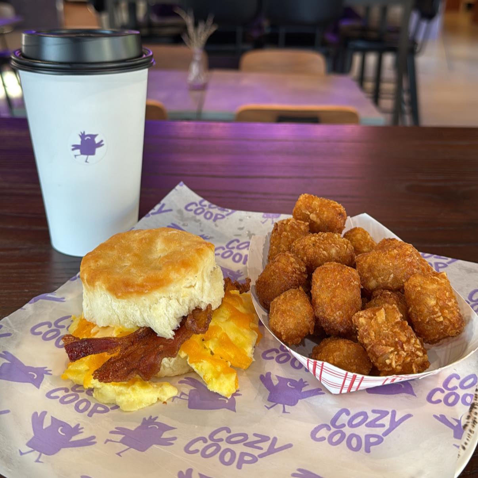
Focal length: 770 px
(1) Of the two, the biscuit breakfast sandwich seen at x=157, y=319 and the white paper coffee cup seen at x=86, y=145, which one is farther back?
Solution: That's the white paper coffee cup.
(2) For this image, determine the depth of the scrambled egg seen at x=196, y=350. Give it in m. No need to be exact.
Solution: Depth: 0.43m.
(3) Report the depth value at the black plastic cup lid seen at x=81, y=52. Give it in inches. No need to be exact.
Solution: Maybe 18in.
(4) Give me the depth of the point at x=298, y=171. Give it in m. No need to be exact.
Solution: The point at x=298, y=171 sits about 0.69m away.
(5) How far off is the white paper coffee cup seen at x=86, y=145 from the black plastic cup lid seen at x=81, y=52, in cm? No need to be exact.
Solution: Just about 6cm.
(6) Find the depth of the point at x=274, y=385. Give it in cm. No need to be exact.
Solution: Its depth is about 43cm.
